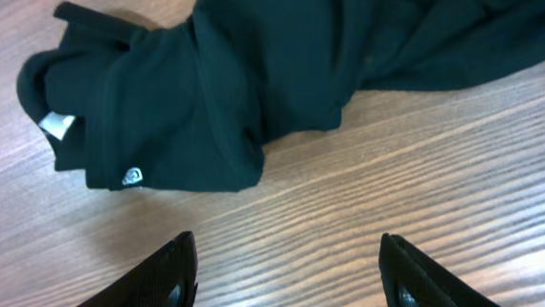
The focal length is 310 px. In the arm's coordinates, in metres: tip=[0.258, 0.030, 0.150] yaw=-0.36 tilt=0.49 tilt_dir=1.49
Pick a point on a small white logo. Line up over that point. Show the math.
Small white logo: pixel (132, 177)
Going straight down, the gripper lands at: (324, 184)
Offset right in the picture ≈ -0.151 m
Offset up in the picture ≈ 0.004 m
Picture right, in the arm's axes = (cos(yaw), sin(yaw)) = (cos(-0.36), sin(-0.36)) = (0.936, -0.352)
Picture up, in the arm's axes = (-sin(yaw), cos(yaw)) = (0.352, 0.936)
Move = offset right × picture right + offset up × picture up = -0.151 × (0.936, -0.352) + 0.004 × (0.352, 0.936) = (-0.140, 0.057) m
Target = tip + move = (0.258, 0.030) + (-0.140, 0.057) = (0.118, 0.087) m
Length of the move = √((-0.140)² + 0.057²) = 0.151 m
Lined up before the move (within 0.02 m)? 0.151 ≥ 0.02, so no
